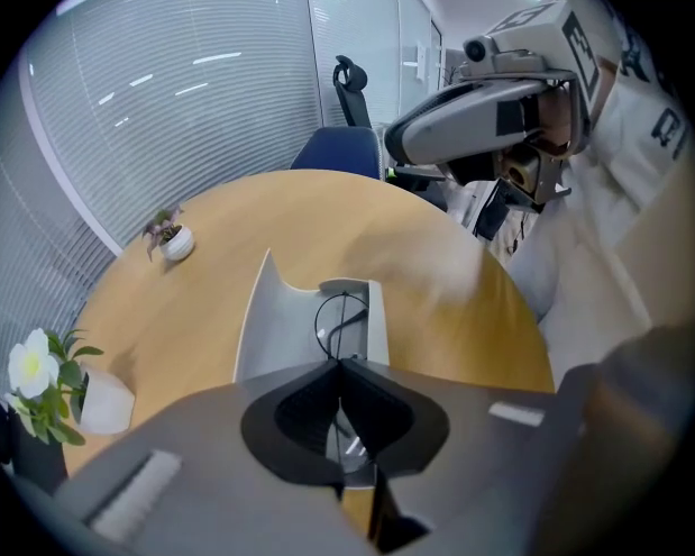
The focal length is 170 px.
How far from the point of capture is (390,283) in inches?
7.13

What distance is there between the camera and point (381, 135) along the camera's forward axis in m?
1.215

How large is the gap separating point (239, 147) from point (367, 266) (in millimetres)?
750

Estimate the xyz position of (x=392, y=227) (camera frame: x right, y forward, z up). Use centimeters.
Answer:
(6.7, 24.1, 7.5)

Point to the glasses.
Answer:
(317,320)

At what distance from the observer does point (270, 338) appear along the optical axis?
0.144 m

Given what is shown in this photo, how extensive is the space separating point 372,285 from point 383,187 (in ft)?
0.878

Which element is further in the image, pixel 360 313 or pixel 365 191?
pixel 365 191

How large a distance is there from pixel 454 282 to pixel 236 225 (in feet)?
1.162

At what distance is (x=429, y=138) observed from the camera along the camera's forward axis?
0.241 ft

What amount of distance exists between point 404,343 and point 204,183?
2.595 feet

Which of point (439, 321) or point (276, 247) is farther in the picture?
point (276, 247)

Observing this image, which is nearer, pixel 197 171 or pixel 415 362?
pixel 415 362

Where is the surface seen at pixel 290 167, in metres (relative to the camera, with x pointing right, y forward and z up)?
(-0.261, 0.679, 0.513)

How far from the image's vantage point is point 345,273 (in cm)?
19.2

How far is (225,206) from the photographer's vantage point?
32.4cm

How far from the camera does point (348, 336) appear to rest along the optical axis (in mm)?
144

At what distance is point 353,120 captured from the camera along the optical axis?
590 mm
